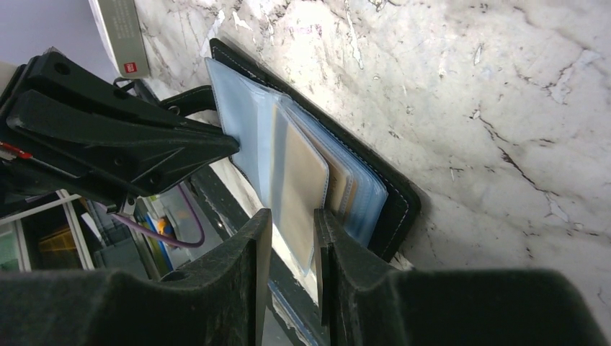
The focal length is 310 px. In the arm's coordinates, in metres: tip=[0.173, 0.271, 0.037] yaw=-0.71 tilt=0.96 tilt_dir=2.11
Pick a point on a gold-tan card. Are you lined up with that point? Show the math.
Gold-tan card: pixel (302, 180)
Spot straight below the gripper: (313, 203)
Offset right in the picture ≈ -0.009 m
Offset up in the picture ≈ 0.008 m
Picture right, in the arm's axes = (cos(yaw), sin(yaw)) = (cos(-0.71), sin(-0.71)) = (0.758, -0.652)
Picture up, in the arm's axes = (-sin(yaw), cos(yaw)) = (0.652, 0.758)
Move = offset right × picture right + offset up × picture up = -0.009 × (0.758, -0.652) + 0.008 × (0.652, 0.758) = (-0.002, 0.012) m
Target = tip + move = (0.173, 0.271) + (-0.002, 0.012) = (0.171, 0.283) m
Distance to move = √((-0.002)² + 0.012²) = 0.012 m
Lined up (within 0.02 m)? 0.012 < 0.02, so yes
